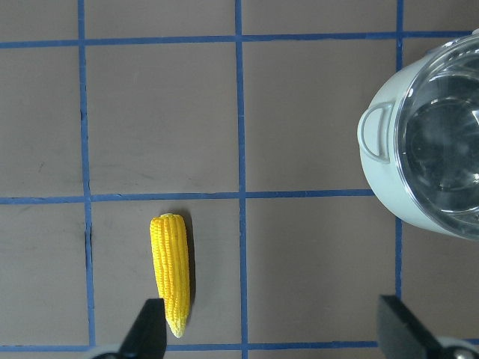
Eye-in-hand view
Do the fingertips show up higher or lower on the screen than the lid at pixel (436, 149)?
lower
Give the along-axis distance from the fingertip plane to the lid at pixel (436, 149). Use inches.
approx. 13.5 inches
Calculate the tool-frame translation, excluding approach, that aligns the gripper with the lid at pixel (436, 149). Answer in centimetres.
26.7 centimetres right; 6.6 centimetres up
